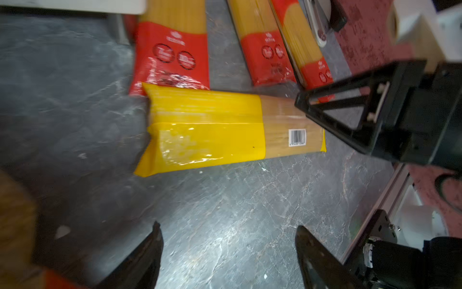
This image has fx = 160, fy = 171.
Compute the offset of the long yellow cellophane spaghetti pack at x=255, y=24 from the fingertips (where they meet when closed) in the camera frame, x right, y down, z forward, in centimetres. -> 4.3, -22.6, 16.1
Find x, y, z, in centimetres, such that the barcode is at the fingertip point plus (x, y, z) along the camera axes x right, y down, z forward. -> 10.6, -6.3, 15.7
